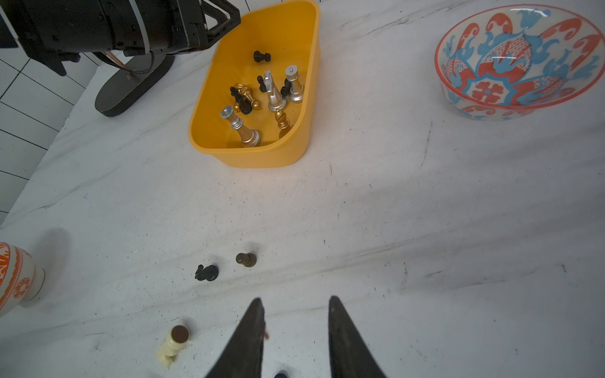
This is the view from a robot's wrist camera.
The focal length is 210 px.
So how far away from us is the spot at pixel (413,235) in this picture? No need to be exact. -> Around 0.22 m.
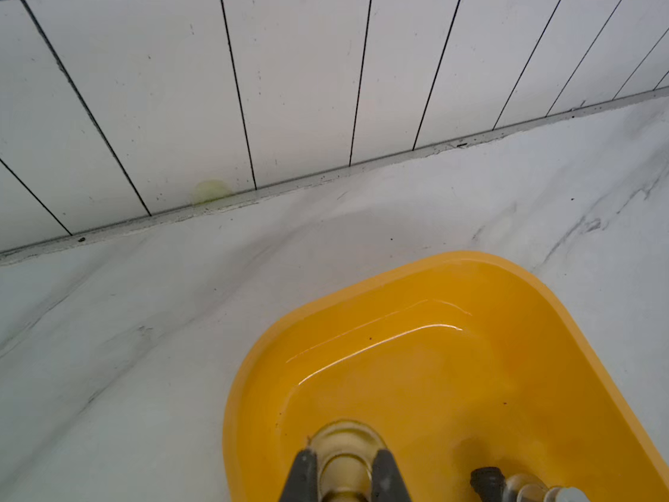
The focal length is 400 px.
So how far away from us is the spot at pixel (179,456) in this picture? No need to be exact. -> Around 0.21 m.
